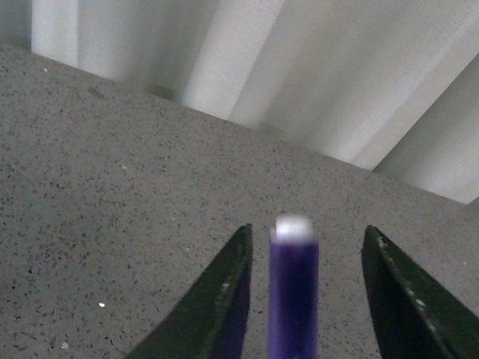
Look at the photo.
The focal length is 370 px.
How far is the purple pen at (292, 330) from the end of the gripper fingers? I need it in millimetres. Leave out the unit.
25
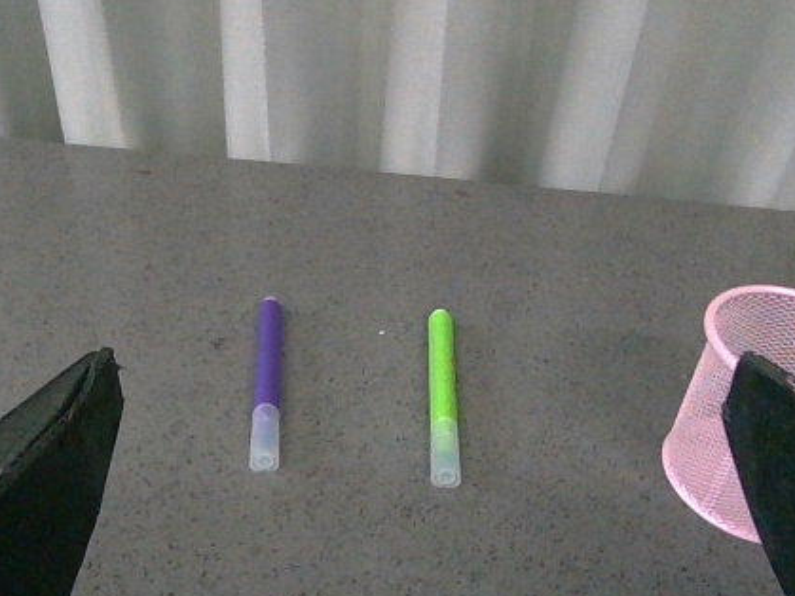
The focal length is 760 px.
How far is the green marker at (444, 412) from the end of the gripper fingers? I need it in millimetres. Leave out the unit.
339
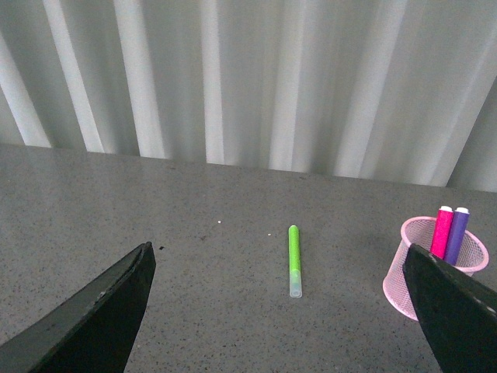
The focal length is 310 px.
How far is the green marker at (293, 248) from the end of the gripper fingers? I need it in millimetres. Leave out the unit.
369
